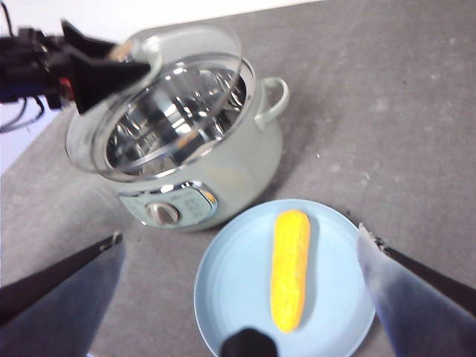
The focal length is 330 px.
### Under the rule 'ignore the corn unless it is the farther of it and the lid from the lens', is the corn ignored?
yes

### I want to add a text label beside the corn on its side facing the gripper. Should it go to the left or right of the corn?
left

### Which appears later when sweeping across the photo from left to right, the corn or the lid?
the corn

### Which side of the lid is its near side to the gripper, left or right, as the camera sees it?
right

